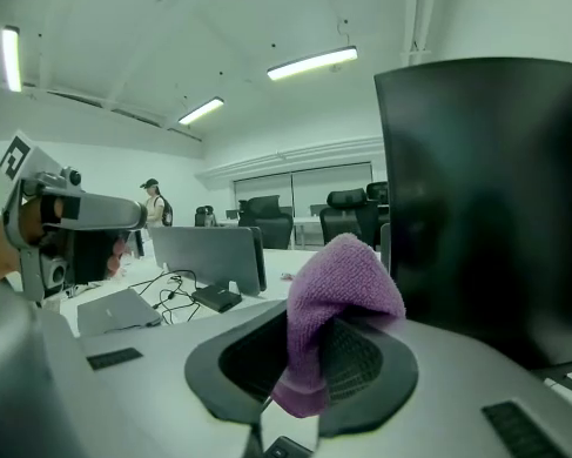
The 3D distance between pixel (335, 162) and pixel (222, 211) comes to 3.3m.
The 3D distance between pixel (247, 56) and pixel (394, 106) comes to 3.3m.
The 3D distance between pixel (401, 208) and pixel (322, 170) comes to 3.8m.
The distance from the camera to pixel (322, 170) exceeds that to pixel (394, 106) by 3.5m.
The camera is separated from pixel (247, 56) by 2.1m.
Checking pixel (222, 211) against pixel (401, 208), the one with less depth is pixel (401, 208).
